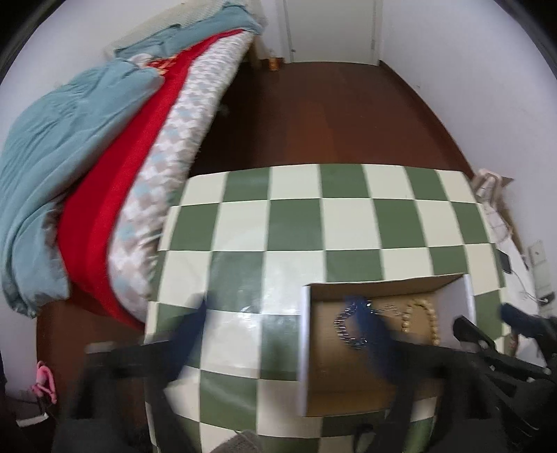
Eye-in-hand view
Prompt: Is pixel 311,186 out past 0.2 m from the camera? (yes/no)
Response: Yes.

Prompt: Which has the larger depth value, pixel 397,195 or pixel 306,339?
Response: Pixel 397,195.

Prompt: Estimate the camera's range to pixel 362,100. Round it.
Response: Approx. 1.12 m.

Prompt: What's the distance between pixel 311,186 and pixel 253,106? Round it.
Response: Approx. 1.18 m.

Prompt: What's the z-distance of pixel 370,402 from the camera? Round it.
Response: Approx. 0.17 m.

